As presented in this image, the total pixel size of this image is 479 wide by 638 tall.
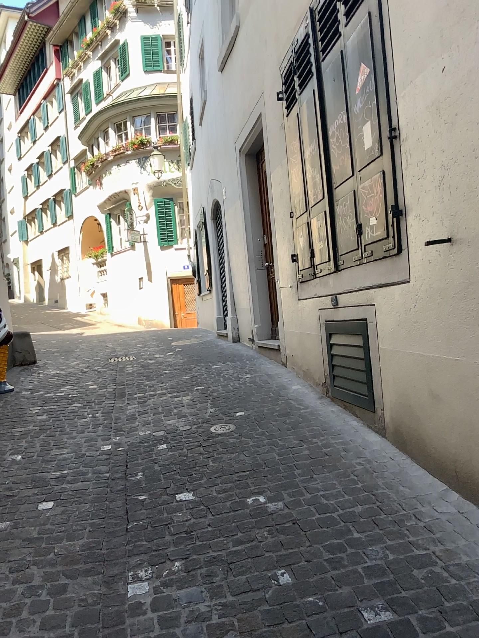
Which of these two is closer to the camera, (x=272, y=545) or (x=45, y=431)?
(x=272, y=545)

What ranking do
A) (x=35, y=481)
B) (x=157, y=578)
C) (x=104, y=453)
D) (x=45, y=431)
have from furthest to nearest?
(x=45, y=431) > (x=104, y=453) > (x=35, y=481) > (x=157, y=578)

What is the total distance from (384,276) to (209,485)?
161 centimetres

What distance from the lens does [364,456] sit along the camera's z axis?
322 centimetres

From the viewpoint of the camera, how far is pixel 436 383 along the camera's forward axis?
2.73 metres

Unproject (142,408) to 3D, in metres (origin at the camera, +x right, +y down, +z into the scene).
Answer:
(-0.87, 0.81, 4.72)

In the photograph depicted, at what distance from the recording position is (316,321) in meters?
4.65

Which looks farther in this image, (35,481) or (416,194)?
(35,481)

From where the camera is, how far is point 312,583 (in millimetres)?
2080

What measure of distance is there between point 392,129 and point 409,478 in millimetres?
1890

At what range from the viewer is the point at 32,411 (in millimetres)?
4762

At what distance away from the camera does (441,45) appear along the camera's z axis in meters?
2.37

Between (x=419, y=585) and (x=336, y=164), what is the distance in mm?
2772

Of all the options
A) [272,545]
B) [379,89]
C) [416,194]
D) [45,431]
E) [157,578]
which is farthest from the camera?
[45,431]

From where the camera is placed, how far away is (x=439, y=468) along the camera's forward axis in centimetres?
281

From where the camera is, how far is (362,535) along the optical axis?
2367mm

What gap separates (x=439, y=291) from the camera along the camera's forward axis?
262 centimetres

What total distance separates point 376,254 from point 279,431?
55.9 inches

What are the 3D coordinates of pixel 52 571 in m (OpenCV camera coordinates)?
(-0.82, 1.10, 2.31)

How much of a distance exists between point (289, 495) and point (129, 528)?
0.83 metres

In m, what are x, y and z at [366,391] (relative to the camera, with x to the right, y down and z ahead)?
(0.88, 0.52, 3.70)

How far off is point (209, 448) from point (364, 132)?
7.46ft

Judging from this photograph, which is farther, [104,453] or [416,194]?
[104,453]
